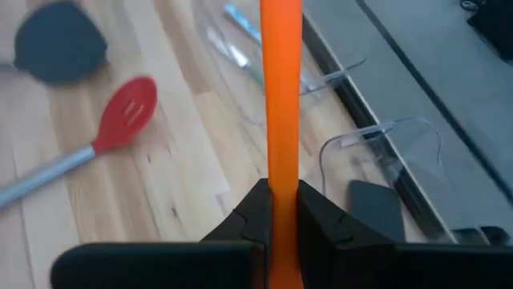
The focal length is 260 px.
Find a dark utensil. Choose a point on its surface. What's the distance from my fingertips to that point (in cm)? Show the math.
Where the fingertips would meet: pixel (282, 189), depth: about 10.9 cm
Dark utensil: pixel (377, 209), depth: about 36.5 cm
Ahead = object depth - fingertip depth = 36.5 - 10.9 = 25.6 cm
Right of the fingertips: about 15.9 cm
Down from the fingertips: about 7.2 cm
Straight-line distance = sqrt(ahead^2 + right^2 + down^2) = sqrt(25.6^2 + 15.9^2 + 7.2^2) = 31.0 cm
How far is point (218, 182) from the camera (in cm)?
34.0
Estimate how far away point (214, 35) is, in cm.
43.5
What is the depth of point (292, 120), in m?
0.089
